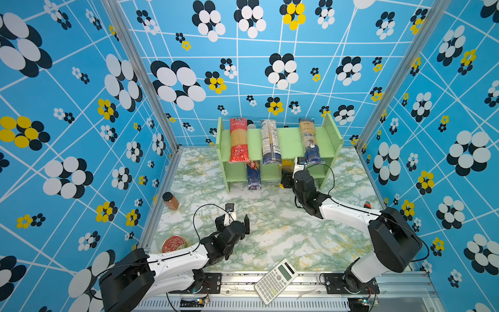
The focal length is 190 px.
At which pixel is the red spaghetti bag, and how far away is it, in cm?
(239, 150), 77.7 cm
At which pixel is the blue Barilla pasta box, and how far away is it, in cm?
(254, 176), 88.0 cm
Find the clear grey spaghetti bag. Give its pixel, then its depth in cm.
(271, 151), 78.5 cm
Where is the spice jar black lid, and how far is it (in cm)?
(167, 196), 89.7 cm
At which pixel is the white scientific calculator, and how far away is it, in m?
(268, 288), 0.728 m
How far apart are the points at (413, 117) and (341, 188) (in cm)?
45.0
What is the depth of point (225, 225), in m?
0.76
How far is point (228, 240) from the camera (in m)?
0.63
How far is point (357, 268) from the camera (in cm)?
62.0
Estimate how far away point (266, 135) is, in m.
0.85
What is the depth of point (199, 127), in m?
1.15
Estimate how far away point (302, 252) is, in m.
0.83
